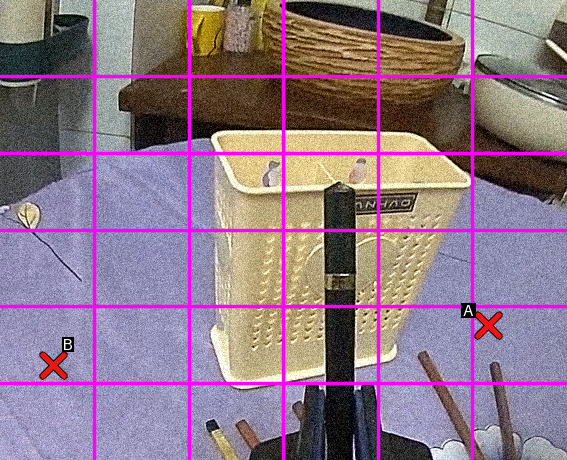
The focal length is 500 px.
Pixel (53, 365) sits 0.310 m from the camera.
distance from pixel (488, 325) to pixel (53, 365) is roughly 0.353 m
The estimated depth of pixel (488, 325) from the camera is 0.400 m.
